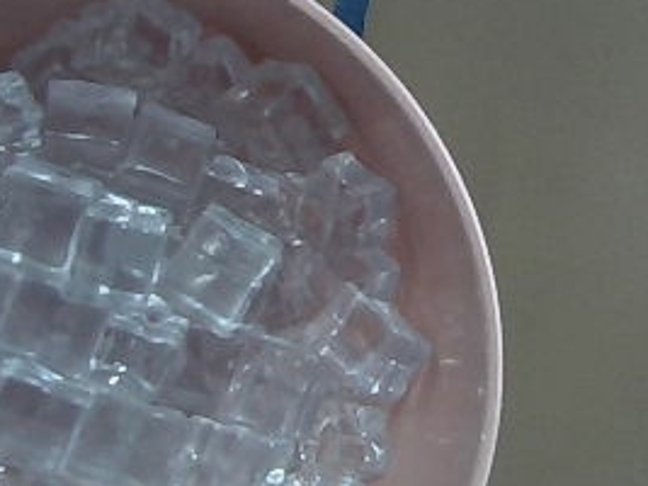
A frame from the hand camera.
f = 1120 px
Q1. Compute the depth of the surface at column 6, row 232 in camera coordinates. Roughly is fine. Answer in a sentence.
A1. The distance from the camera to the surface at column 6, row 232 is 29 centimeters.

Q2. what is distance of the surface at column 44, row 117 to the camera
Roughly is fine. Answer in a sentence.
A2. The distance from the camera to the surface at column 44, row 117 is 29 centimeters.

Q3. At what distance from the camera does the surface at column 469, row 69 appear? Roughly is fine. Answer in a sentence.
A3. From where the picture was taken, the surface at column 469, row 69 is about 34 centimeters away.

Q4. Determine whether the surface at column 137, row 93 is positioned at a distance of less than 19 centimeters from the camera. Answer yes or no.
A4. No.

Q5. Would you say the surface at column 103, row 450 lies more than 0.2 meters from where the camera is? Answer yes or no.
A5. Yes.

